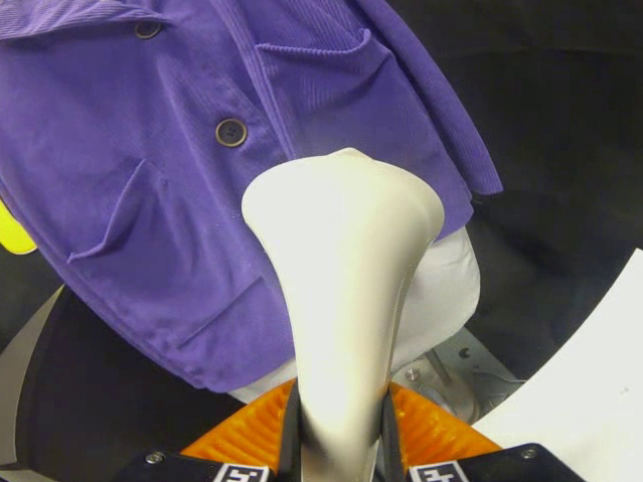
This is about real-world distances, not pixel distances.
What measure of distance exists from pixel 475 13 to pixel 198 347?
80.3 centimetres

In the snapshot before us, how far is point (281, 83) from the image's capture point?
191 mm

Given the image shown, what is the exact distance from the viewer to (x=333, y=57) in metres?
0.185

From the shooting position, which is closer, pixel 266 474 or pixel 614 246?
pixel 266 474

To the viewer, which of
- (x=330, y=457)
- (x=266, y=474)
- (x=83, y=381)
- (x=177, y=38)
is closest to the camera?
(x=266, y=474)

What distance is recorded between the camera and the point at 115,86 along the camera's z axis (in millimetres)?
182

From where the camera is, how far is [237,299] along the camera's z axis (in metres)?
0.276

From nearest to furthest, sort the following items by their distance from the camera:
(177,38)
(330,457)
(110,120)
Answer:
(330,457)
(177,38)
(110,120)

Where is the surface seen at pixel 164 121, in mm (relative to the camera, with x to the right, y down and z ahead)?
(-113, -98, 203)

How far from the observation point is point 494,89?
1.898 ft

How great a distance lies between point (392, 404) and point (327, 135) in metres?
0.192

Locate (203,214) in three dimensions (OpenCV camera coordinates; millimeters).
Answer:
(-89, -23, 239)

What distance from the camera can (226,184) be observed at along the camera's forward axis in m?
0.223

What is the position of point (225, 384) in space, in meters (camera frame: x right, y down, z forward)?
(-0.102, 0.172, 0.305)

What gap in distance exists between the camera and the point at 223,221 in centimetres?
23.8

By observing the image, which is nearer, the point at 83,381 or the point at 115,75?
the point at 115,75

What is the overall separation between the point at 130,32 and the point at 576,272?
1.022 meters

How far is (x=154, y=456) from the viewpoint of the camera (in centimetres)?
6.3

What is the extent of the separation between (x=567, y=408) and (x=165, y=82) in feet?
2.081

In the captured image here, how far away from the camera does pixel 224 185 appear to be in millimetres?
223

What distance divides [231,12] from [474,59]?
2.054 feet

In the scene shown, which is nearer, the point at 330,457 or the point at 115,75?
the point at 330,457

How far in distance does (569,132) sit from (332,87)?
0.583 meters
